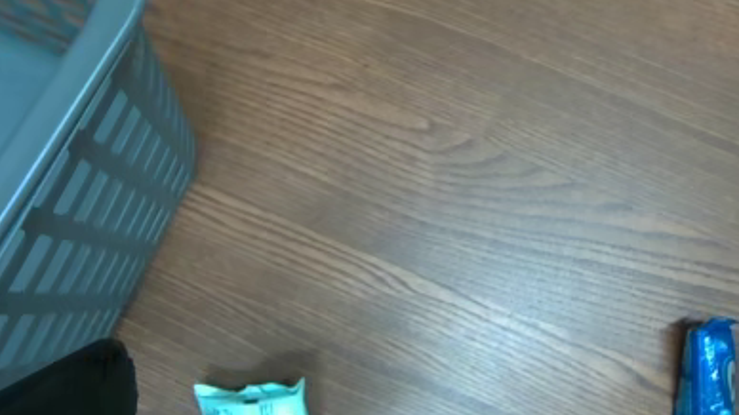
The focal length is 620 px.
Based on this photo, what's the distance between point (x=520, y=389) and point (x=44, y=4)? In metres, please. Just about 0.427 m.
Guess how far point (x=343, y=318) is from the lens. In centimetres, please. 48.3 cm, roughly.
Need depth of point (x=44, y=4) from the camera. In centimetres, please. About 42.2 cm from the camera.
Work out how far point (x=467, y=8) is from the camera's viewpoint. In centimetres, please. Roughly 53.6 cm.
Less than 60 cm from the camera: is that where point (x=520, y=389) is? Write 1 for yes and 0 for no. 1
